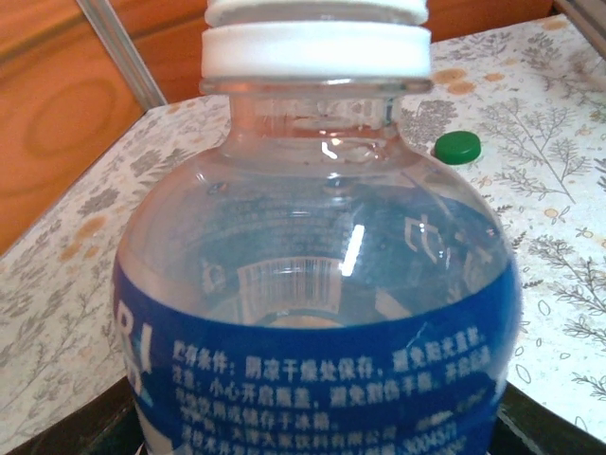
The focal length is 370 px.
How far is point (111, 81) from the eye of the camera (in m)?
0.709

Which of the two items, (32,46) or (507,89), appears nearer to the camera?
(507,89)

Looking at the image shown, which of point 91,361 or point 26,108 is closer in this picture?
point 91,361

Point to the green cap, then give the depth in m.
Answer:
(456, 146), 0.335 m

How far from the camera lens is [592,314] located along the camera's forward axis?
206 millimetres

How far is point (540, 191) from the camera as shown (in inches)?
11.06

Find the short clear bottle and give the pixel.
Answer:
(317,285)

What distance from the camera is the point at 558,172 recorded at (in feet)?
0.950

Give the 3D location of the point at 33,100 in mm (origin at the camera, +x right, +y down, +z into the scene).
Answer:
(-423, -197, 572)

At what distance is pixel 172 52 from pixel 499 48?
0.565 meters

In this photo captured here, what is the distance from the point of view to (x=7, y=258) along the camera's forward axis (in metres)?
0.468

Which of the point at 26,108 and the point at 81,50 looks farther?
the point at 81,50

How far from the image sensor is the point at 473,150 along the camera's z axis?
12.94 inches

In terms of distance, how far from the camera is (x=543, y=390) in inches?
7.36

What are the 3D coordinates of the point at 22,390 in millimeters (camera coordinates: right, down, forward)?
(-228, 132, 296)

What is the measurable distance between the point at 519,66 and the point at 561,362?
0.363 metres

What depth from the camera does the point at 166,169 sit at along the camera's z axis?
0.512 m

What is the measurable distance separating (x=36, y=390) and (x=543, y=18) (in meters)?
0.708

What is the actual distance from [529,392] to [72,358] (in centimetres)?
33.1
